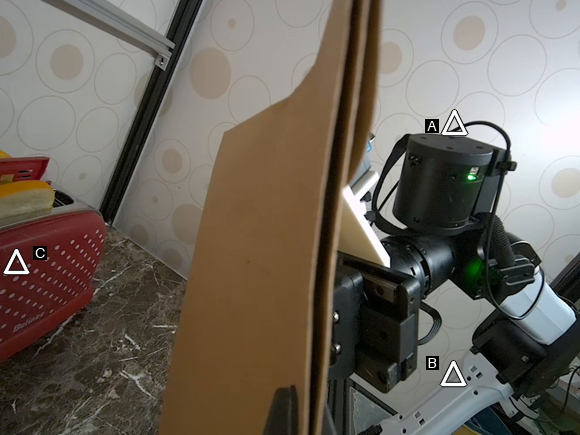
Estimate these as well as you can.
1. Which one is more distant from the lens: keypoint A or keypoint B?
Keypoint A.
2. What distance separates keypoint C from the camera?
About 341 millimeters.
